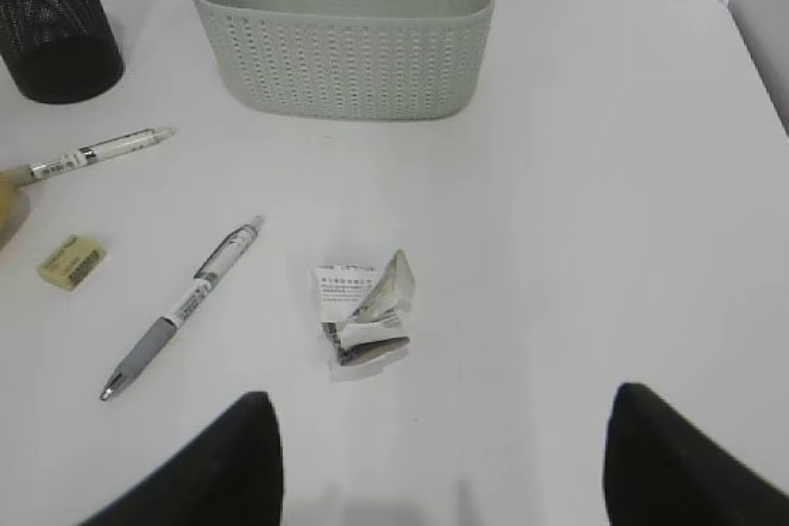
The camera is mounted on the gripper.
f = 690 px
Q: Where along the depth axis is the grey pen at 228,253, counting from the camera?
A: 17.0 in
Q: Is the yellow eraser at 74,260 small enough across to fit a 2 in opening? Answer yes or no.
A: yes
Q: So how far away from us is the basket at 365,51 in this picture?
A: 18.5 in
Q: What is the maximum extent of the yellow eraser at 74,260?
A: 1.3 in
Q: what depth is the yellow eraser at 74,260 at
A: 16.5 in
